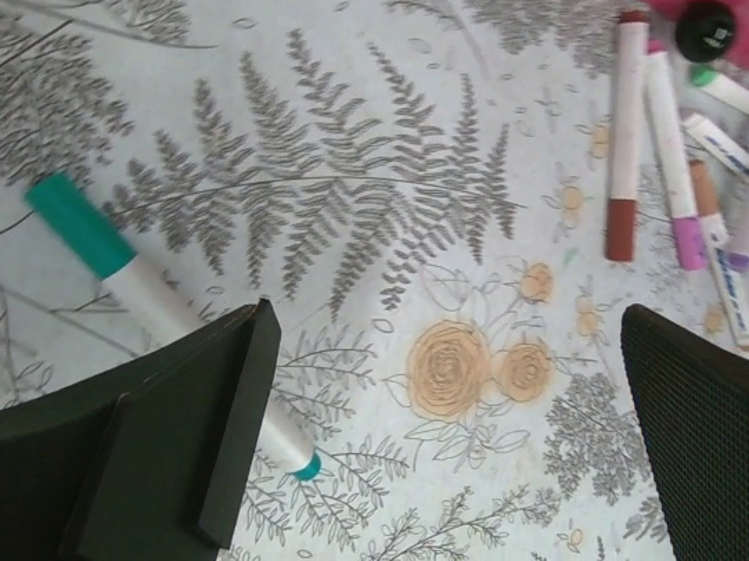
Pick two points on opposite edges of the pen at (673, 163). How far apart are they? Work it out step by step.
Actual size ~ 12.1 cm
Edges: (650, 41), (693, 269)
Size in pixels = sqrt((693 - 650)**2 + (269 - 41)**2) = 232 px
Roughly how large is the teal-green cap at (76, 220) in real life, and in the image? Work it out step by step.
Actual size ~ 3.1 cm
Edges: (40, 182), (120, 267)
Size in pixels = sqrt((120 - 40)**2 + (267 - 182)**2) = 117 px
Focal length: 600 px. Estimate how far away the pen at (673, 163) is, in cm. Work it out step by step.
Depth = focal length * actual size / size in pixels = 600 * 12.1 / 232 = 31.3 cm
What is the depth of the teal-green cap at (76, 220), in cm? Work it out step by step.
Depth = focal length * actual size / size in pixels = 600 * 3.1 / 117 = 15.9 cm
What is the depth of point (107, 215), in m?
0.17
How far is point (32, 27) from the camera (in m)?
0.16
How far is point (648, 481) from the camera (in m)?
0.31
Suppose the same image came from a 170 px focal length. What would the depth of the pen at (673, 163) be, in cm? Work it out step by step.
Depth = focal length * actual size / size in pixels = 170 * 12.1 / 232 = 8.9 cm
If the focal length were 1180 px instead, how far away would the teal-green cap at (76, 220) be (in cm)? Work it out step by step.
Depth = focal length * actual size / size in pixels = 1180 * 3.1 / 117 = 31.3 cm
